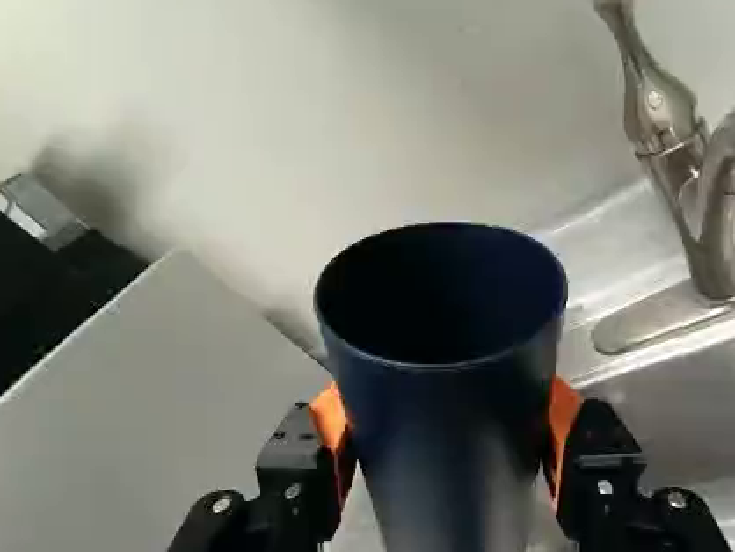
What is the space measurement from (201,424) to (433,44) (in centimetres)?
43.6

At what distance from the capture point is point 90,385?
0.412 metres

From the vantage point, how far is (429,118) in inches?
17.11

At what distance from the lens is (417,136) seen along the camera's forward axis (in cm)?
44.9

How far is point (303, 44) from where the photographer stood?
0.436 meters

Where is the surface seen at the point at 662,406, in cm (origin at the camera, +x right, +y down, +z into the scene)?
(27.5, 12.3, 34.5)

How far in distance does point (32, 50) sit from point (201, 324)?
1.131 ft

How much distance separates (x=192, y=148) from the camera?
21.38 inches

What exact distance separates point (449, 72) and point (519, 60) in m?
0.066

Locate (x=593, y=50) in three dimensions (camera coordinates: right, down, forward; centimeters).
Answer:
(19.8, -20.0, 35.5)

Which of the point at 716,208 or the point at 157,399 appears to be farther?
the point at 157,399

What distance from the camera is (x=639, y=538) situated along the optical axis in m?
0.097

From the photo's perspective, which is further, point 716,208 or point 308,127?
point 308,127

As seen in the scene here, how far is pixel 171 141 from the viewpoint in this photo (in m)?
0.547

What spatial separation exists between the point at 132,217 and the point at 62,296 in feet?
0.645

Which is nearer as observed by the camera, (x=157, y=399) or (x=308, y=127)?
(x=157, y=399)

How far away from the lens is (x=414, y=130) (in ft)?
1.465
